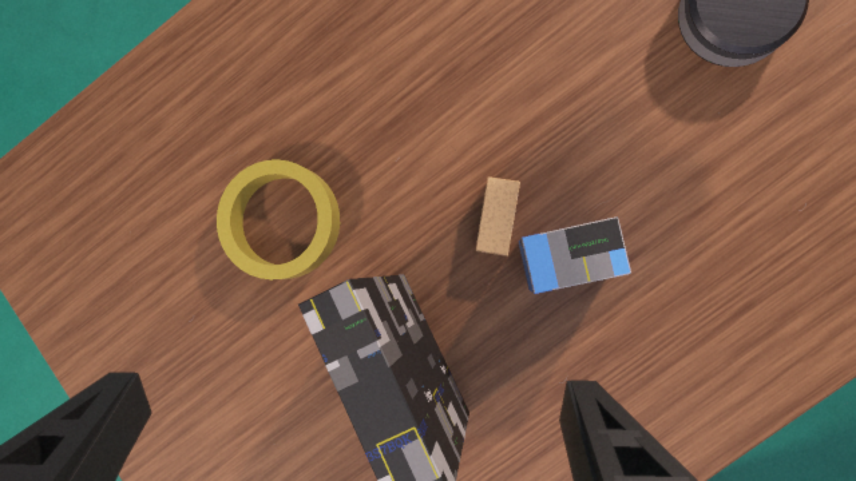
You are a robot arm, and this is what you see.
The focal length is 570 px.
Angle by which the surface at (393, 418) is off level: 0 deg
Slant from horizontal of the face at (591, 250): 0 deg
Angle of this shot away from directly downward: 8 deg
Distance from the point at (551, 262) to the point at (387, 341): 14 cm
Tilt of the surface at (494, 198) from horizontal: 0 deg
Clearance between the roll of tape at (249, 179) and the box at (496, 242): 12 cm
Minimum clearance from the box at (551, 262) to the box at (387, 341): 9 cm
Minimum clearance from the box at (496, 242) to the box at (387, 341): 6 cm
